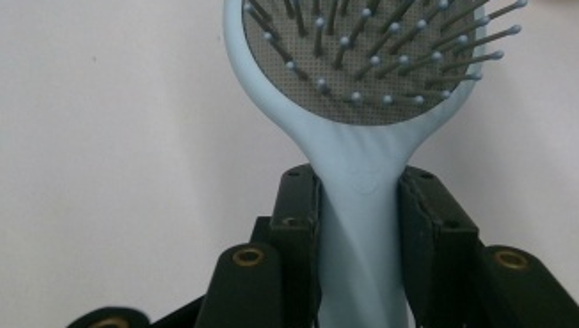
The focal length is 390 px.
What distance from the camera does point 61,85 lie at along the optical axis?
185 millimetres

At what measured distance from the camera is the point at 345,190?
88 millimetres

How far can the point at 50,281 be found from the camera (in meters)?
0.162

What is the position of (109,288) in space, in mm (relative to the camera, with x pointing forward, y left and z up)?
(160, 73, -50)

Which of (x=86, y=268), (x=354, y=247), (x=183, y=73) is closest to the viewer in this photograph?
(x=354, y=247)

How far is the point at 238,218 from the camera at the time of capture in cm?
16.6

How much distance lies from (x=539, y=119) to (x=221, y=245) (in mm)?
156

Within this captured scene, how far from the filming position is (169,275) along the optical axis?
6.34 inches

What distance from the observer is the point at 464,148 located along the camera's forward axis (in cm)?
17.0

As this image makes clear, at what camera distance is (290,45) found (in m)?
0.091

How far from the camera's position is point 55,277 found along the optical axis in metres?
0.162

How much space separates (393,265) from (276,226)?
3.1 centimetres

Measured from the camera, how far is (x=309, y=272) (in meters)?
0.073

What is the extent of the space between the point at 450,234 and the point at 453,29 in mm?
52

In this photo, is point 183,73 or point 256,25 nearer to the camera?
point 256,25

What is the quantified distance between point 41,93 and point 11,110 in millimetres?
15

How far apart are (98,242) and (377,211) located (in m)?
0.128

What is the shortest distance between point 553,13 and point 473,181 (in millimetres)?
104

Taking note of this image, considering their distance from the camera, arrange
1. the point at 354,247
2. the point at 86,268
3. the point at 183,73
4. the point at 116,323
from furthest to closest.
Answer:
the point at 183,73
the point at 86,268
the point at 354,247
the point at 116,323

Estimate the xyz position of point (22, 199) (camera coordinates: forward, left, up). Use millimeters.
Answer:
(171, 113, -15)

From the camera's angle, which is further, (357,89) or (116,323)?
(357,89)

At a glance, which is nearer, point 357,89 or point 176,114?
point 357,89

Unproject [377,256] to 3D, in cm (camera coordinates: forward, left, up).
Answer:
(8.5, -2.0, -2.1)
